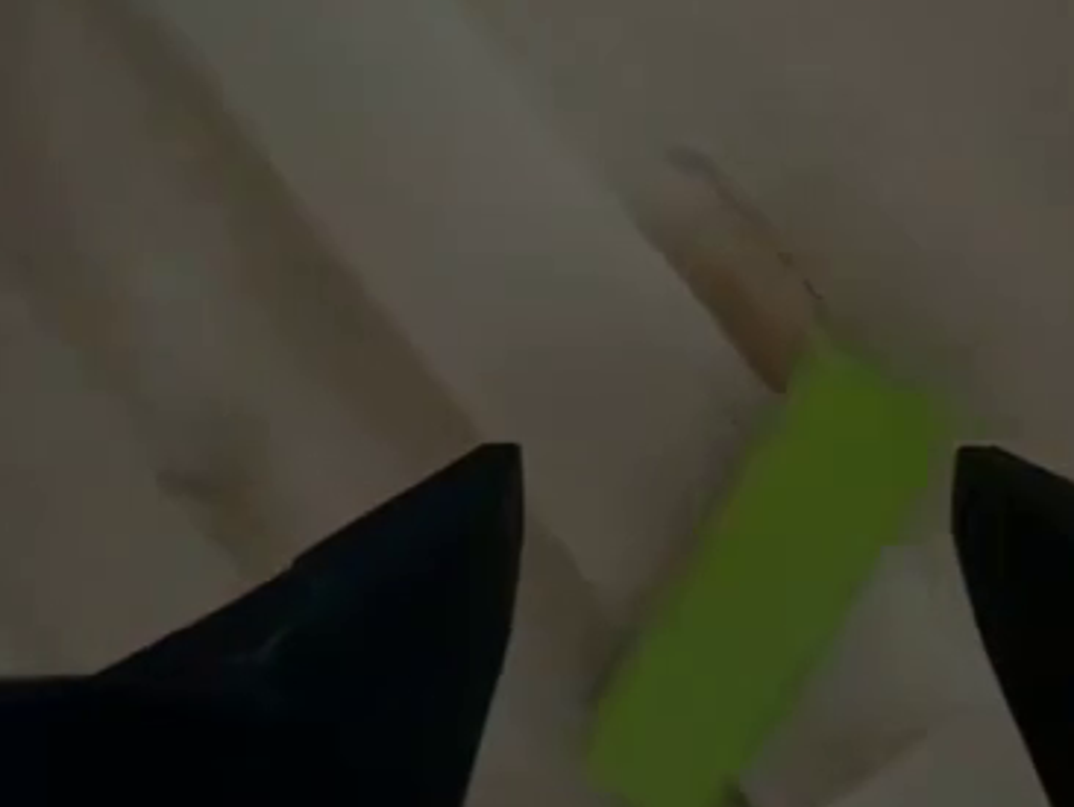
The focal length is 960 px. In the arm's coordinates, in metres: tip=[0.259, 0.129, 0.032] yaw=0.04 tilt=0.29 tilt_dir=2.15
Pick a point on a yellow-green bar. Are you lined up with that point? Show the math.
Yellow-green bar: at (770, 576)
Where the gripper would land: (761, 403)
Error right in the image ≈ 0.002 m
Error up in the image ≈ -0.024 m
Image right, in the arm's axes = (cos(yaw), sin(yaw)) = (cos(0.04), sin(0.04)) = (0.999, 0.040)
Image up, in the arm's axes = (-sin(yaw), cos(yaw)) = (-0.040, 0.999)
Move = error right × image right + error up × image up = 0.002 × (0.999, 0.040) + (-0.024) × (-0.040, 0.999) = (0.003, -0.024) m
Target = tip + move = (0.259, 0.129) + (0.003, -0.024) = (0.262, 0.105) m
Distance to move = √(0.003² + (-0.024)²) = 0.024 m
Lined up (within 0.02 m)? 0.024 ≥ 0.02, so no
